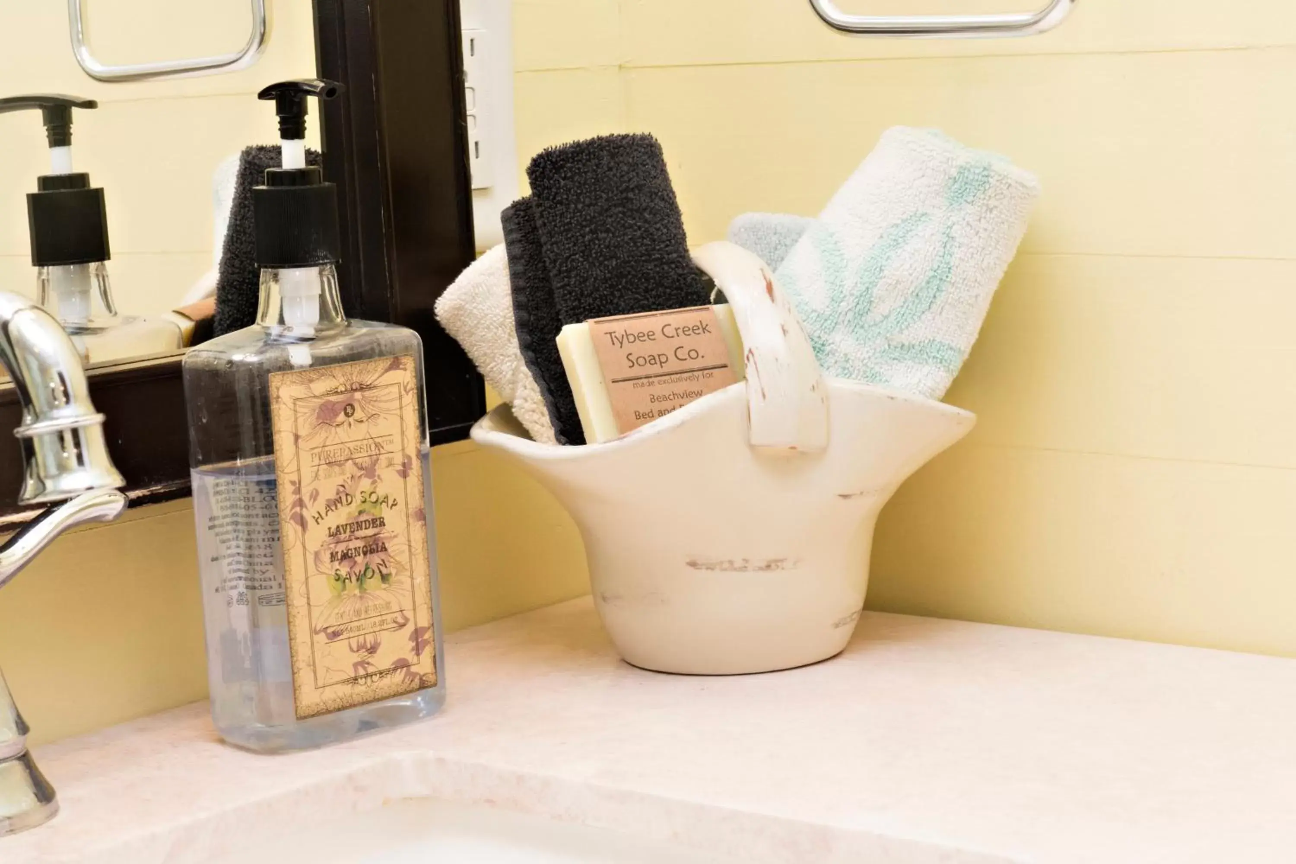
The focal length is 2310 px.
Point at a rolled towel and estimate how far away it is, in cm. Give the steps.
Pixel: (907, 259)
Edge pixels: (835, 376), (977, 150)
Apparent span = √((977 - 835)² + (376 - 150)²) = 267 px
Actual span ≈ 10.0 cm
Distance from the camera = focal length × actual span / apparent span = 2310 × 10.0 / 267 = 86.5 cm
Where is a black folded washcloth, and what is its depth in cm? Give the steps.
Pixel: (592, 252)
Edge pixels: (559, 440), (631, 135)
Apparent span = √((631 - 559)² + (440 - 135)²) = 313 px
Actual span ≈ 11.8 cm
Distance from the camera = focal length × actual span / apparent span = 2310 × 11.8 / 313 = 87.1 cm
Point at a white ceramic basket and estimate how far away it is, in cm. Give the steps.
Pixel: (740, 504)
Edge pixels: (596, 605), (907, 395)
Apparent span = √((907 - 596)² + (605 - 395)²) = 375 px
Actual span ≈ 13.9 cm
Distance from the camera = focal length × actual span / apparent span = 2310 × 13.9 / 375 = 85.6 cm
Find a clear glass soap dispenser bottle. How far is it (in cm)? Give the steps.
Pixel: (314, 490)
Edge pixels: (288, 86), (324, 738)
Apparent span = √((324 - 288)² + (738 - 86)²) = 653 px
Actual span ≈ 22.8 cm
Distance from the camera = focal length × actual span / apparent span = 2310 × 22.8 / 653 = 80.7 cm
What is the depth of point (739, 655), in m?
0.874
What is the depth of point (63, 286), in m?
0.805
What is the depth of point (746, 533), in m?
0.852
